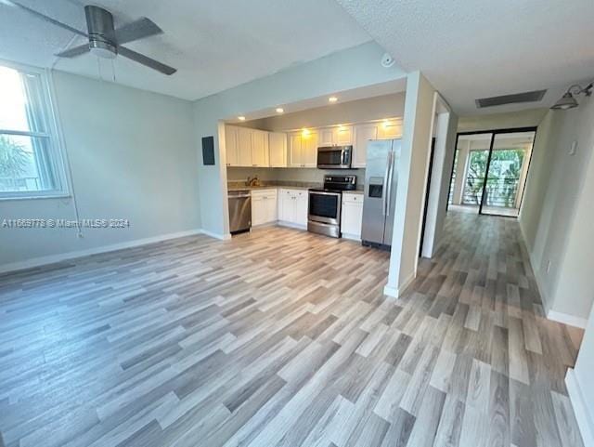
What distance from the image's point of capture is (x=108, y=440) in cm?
125

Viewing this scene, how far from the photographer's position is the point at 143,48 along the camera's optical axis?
267 cm

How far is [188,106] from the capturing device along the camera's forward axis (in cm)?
476

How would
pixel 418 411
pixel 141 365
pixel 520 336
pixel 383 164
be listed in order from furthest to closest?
pixel 383 164 > pixel 520 336 > pixel 141 365 > pixel 418 411

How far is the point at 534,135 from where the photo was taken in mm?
6680

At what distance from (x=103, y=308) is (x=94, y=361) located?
81 centimetres

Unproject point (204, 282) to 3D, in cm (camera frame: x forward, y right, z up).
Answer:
(300, -114, -73)

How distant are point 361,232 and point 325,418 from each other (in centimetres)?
343

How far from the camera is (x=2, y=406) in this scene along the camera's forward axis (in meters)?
1.44

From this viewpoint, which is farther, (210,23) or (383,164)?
(383,164)

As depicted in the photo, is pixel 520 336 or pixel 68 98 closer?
pixel 520 336

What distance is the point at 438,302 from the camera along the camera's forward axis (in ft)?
8.57

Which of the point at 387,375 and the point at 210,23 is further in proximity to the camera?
the point at 210,23

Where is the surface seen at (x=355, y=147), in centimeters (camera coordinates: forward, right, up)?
(483, 117, 151)

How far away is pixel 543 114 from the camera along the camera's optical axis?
4984mm

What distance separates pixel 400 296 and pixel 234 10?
3.16m

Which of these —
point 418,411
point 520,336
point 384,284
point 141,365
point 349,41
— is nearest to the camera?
point 418,411

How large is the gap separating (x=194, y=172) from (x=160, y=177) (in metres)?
0.69

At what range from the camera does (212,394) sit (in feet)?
4.99

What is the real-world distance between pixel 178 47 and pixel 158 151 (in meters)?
2.28

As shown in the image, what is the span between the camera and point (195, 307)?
2469mm

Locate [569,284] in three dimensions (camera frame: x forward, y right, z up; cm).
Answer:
(225, 251, -57)

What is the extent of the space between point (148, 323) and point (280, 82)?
3259mm
